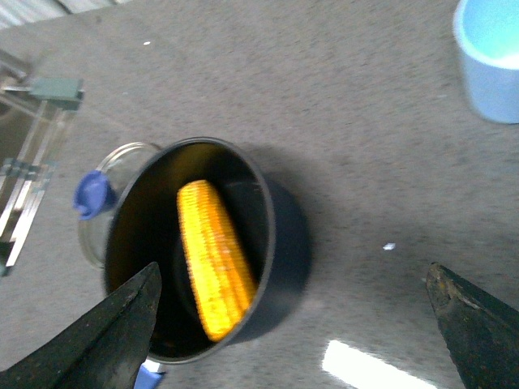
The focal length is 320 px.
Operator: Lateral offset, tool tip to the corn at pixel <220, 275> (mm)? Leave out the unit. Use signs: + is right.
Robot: -39
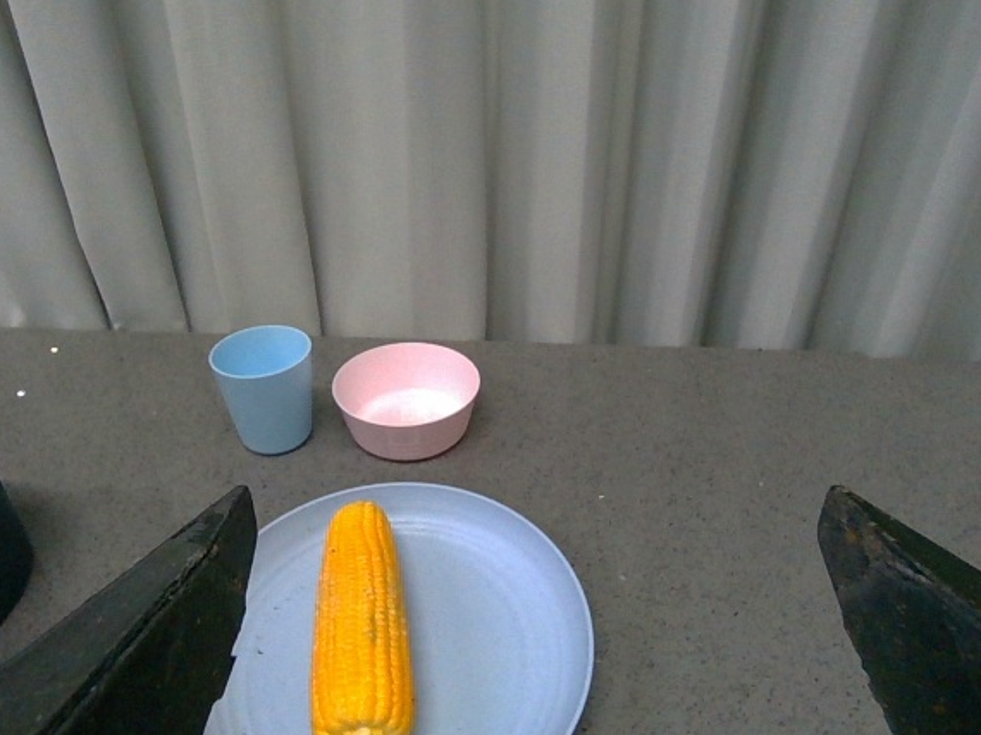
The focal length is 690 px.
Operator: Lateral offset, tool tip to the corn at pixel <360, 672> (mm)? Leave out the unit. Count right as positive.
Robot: -60
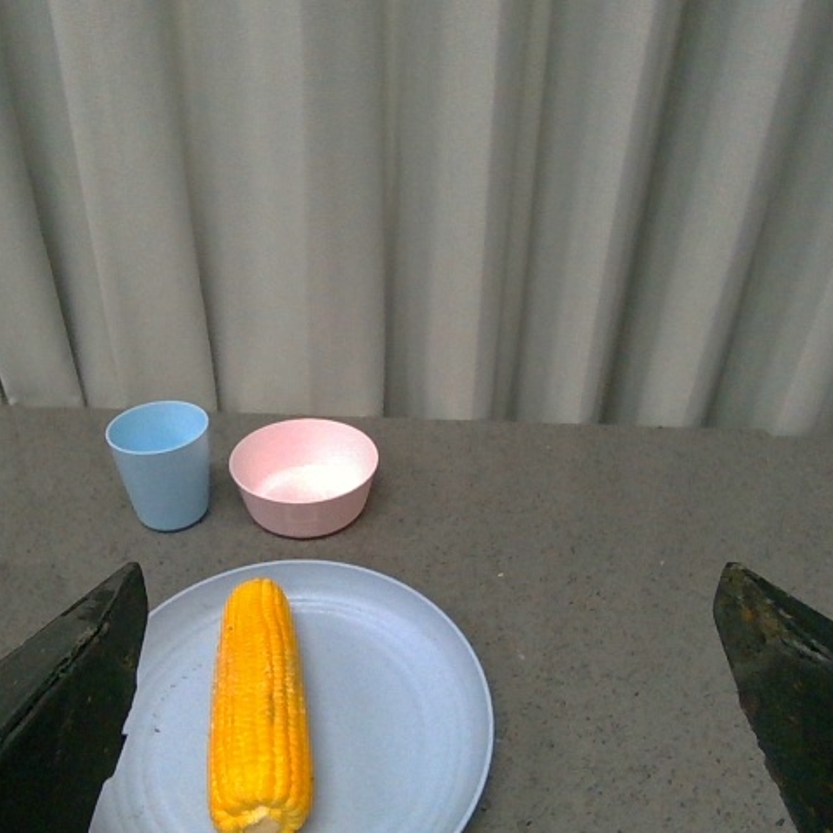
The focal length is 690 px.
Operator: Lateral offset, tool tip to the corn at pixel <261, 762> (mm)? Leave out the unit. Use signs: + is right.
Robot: -55
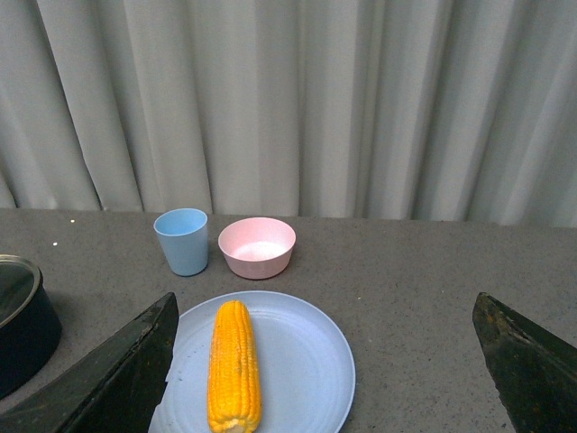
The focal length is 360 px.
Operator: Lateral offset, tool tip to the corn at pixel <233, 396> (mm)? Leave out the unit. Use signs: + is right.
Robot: -59
